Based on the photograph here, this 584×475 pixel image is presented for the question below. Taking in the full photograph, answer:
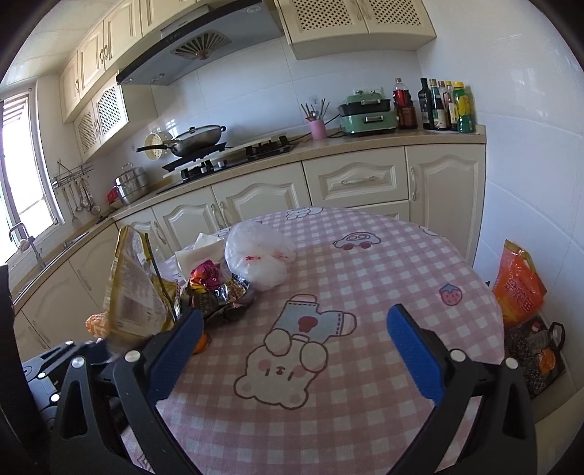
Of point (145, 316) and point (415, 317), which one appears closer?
point (145, 316)

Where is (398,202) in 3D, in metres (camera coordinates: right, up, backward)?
(0.426, 0.171, -0.836)

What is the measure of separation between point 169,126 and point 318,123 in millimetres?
1097

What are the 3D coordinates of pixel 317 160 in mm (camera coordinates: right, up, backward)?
(88, 315, -804)

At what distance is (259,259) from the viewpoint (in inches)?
10.93

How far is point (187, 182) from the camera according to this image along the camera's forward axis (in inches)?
38.51

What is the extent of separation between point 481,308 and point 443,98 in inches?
41.13

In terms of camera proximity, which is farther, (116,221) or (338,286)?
(116,221)

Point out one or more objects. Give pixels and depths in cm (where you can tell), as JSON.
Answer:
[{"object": "white plastic bag", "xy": [255, 255], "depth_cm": 28.4}, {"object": "orange sack", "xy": [518, 288]}, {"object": "gold bag", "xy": [134, 285], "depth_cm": 16.1}]

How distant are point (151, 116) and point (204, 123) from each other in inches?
18.14

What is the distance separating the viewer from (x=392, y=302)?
0.689 ft

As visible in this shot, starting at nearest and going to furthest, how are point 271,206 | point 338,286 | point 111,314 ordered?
point 111,314
point 338,286
point 271,206

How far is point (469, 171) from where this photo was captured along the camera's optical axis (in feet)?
2.314

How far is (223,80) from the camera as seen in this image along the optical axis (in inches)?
44.18

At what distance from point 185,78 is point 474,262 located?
2.136 m

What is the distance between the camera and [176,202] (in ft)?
3.177

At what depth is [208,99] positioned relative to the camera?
46.90 inches

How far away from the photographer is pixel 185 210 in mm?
985
